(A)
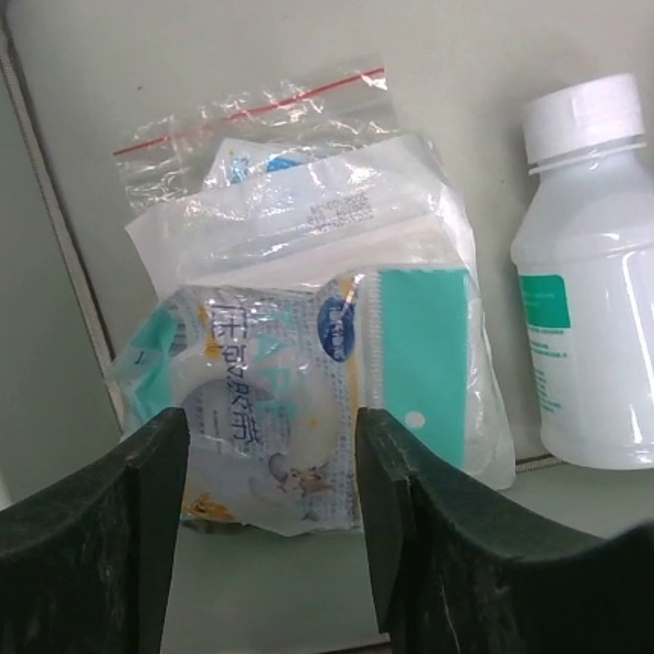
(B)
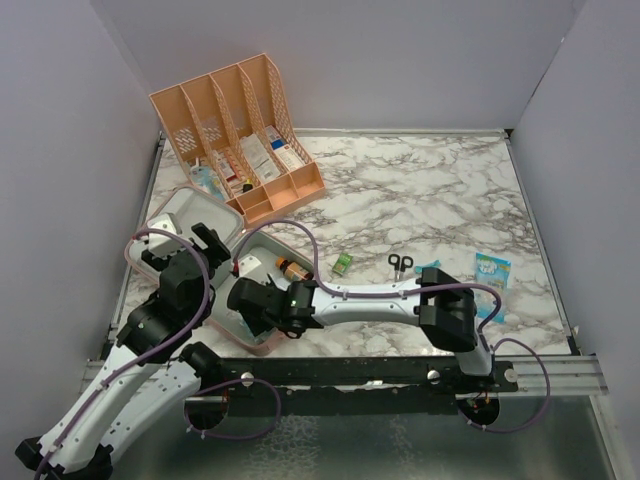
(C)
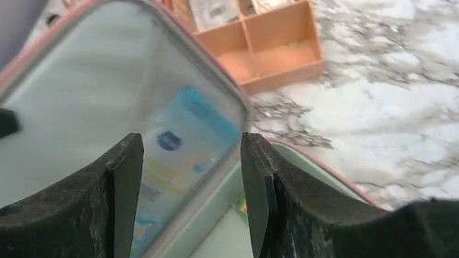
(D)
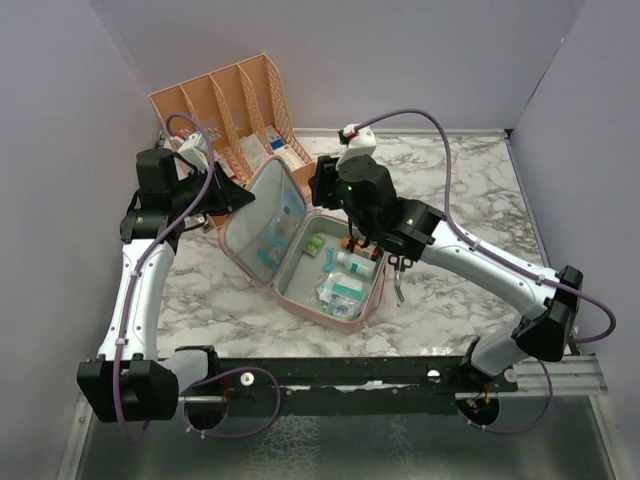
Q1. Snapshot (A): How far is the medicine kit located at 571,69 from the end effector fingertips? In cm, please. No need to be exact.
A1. Approximately 14 centimetres.

